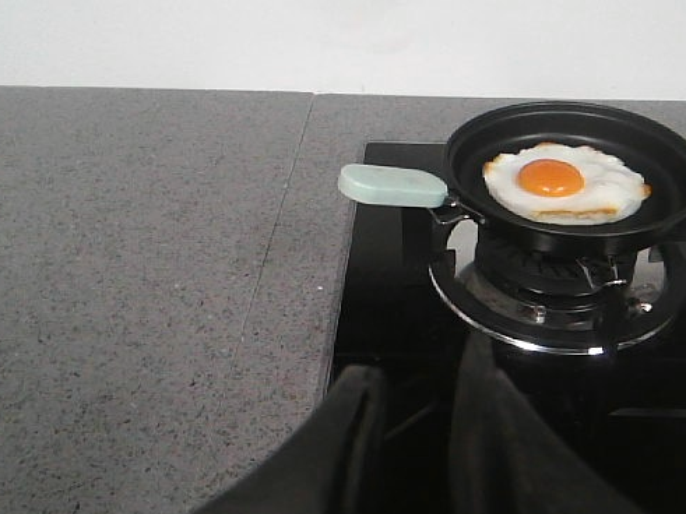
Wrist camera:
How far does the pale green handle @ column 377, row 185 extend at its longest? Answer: Around 6.1 cm
